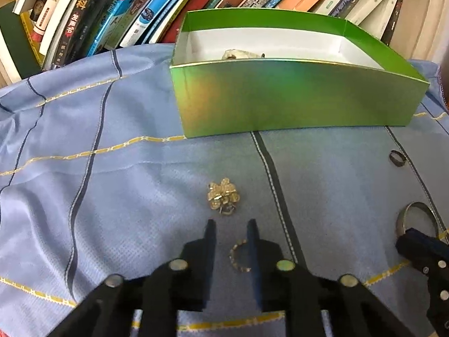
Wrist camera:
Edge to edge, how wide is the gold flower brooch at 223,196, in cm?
2.2 centimetres
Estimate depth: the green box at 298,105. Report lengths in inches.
6.5 inches
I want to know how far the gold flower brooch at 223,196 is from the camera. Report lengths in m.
0.144 metres
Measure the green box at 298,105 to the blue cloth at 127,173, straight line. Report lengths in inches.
6.2 inches
